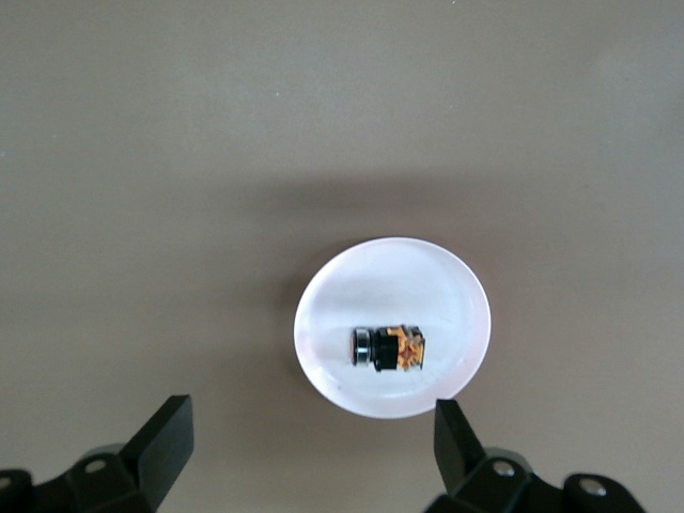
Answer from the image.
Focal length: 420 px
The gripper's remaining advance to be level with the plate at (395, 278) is 23.2 cm.
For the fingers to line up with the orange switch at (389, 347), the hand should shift 5.4 cm to the right.
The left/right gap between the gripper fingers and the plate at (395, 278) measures 6.1 cm to the right.
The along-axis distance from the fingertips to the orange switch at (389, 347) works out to 21.3 cm.
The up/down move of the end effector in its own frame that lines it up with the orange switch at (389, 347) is 4.8 cm down.
